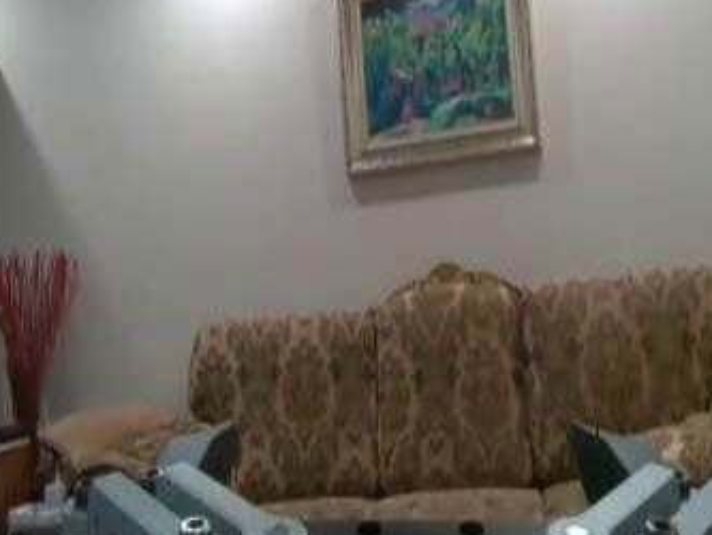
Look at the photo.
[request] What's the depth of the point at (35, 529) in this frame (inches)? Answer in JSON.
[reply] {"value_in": 92.6}
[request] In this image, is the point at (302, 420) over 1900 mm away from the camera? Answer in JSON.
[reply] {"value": true}
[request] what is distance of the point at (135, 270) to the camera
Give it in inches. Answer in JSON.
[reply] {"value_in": 125.2}
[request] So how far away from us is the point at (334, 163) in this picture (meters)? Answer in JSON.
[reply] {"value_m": 3.011}
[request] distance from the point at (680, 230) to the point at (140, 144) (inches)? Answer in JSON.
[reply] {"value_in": 92.8}
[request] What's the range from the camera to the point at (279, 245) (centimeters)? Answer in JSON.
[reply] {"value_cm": 304.9}
